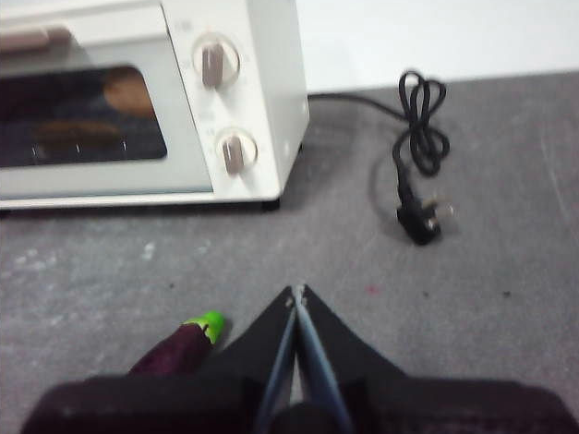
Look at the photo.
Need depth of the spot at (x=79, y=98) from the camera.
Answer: About 35.9 cm
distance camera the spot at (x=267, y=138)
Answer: About 34.9 cm
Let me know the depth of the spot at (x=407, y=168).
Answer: About 45.4 cm
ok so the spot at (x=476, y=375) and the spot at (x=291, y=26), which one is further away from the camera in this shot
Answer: The spot at (x=291, y=26)
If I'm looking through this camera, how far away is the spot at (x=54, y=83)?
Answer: About 35.4 cm
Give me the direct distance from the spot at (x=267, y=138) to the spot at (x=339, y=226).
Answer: About 10.2 cm
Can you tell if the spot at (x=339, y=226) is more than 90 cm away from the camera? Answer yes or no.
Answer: No
